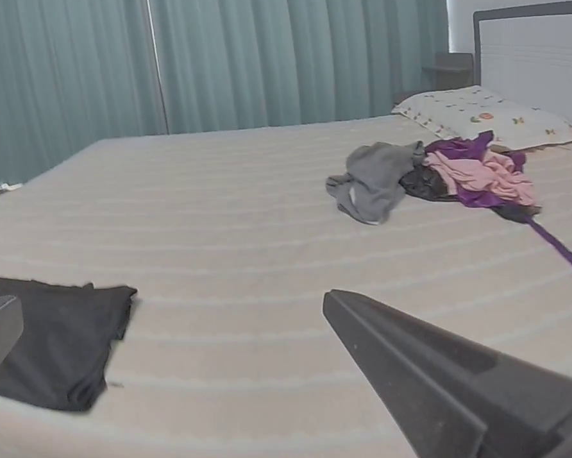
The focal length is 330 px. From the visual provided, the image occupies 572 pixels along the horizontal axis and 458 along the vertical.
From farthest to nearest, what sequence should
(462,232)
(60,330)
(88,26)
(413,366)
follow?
(88,26) > (462,232) > (60,330) > (413,366)

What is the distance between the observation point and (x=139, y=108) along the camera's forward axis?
1.749m

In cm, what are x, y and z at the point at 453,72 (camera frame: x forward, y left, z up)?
(160.0, -90.8, 72.2)

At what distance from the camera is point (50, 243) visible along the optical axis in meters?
0.631

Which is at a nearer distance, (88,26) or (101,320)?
(101,320)

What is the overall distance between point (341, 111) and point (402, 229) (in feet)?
4.373

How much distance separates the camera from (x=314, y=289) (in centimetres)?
55.2

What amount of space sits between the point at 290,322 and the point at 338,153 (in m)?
0.766

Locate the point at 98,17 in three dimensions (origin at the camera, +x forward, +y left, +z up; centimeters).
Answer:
(144.4, 103.6, 121.2)

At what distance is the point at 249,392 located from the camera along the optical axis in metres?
0.390

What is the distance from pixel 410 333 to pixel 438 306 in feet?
1.574

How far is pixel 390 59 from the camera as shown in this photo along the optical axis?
176.3 cm

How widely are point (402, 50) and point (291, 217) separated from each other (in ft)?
4.960

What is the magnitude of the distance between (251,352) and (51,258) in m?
0.458

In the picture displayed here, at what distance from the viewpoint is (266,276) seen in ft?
1.912

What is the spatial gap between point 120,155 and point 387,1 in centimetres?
161.9

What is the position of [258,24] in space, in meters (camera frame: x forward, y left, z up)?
(1.575, 0.091, 1.074)

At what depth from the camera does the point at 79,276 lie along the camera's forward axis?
549 millimetres

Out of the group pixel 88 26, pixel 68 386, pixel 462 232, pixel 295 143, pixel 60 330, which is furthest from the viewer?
pixel 88 26

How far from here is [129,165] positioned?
1.141 metres

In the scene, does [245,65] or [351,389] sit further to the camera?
[245,65]

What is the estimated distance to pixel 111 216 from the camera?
0.759 metres
